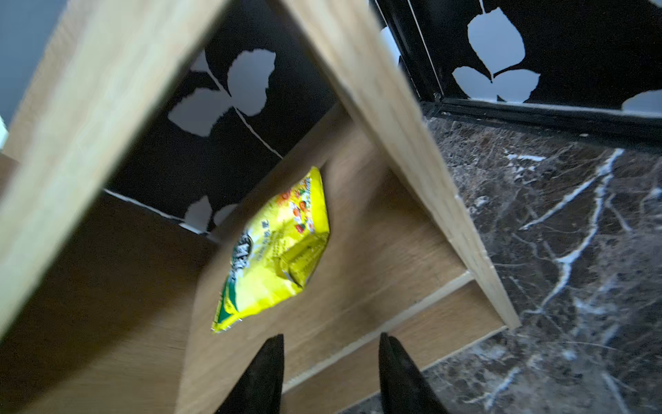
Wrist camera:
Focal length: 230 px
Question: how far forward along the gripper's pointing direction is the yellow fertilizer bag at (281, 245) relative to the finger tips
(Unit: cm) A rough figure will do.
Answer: 11cm

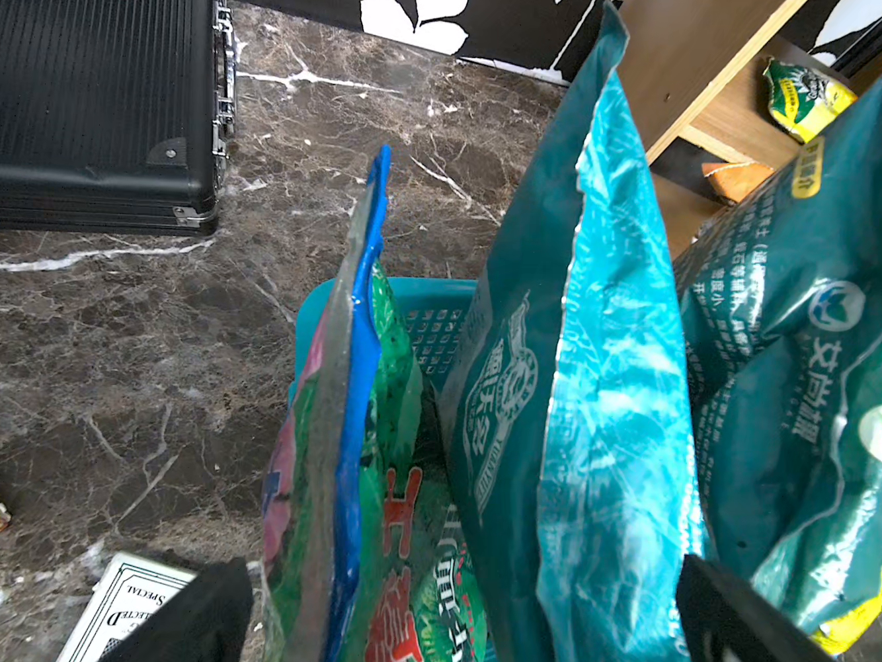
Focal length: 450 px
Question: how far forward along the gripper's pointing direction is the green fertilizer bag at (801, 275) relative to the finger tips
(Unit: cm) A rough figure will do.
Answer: 10cm

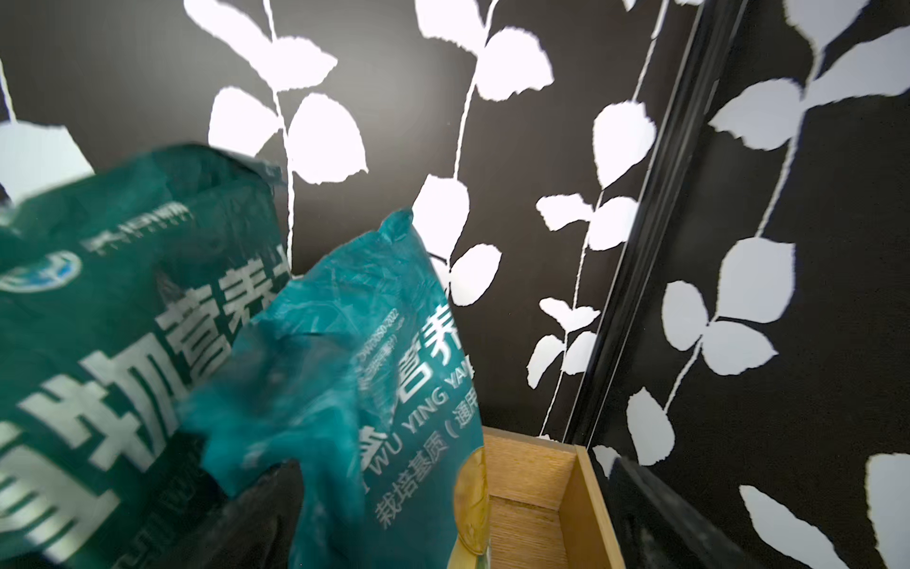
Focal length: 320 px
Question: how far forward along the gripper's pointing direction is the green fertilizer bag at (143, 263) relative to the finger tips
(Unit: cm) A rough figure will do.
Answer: 4cm

